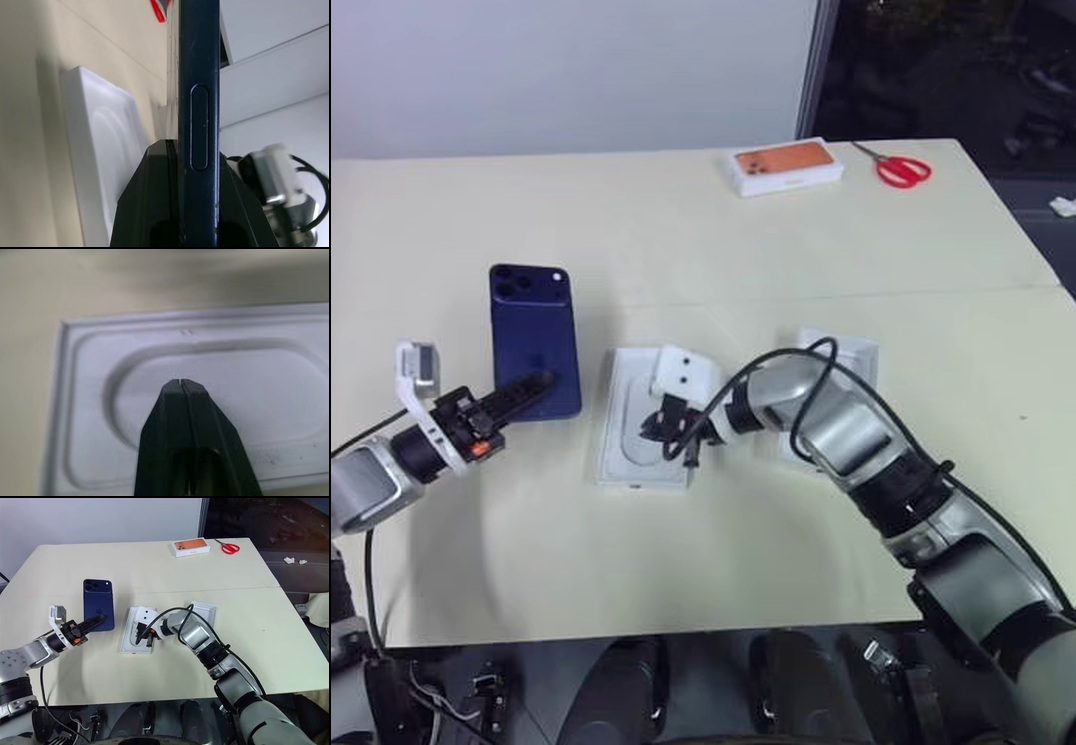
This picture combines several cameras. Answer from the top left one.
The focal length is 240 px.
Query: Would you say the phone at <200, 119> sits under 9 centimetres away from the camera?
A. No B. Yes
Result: B
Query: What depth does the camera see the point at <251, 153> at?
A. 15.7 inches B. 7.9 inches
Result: B
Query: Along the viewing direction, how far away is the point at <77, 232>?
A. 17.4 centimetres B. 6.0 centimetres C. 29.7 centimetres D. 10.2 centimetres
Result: A
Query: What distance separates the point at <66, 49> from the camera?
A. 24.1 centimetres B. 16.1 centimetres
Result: A
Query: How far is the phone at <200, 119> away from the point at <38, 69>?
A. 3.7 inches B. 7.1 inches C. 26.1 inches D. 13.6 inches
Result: B
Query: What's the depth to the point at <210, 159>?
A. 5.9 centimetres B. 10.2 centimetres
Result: A
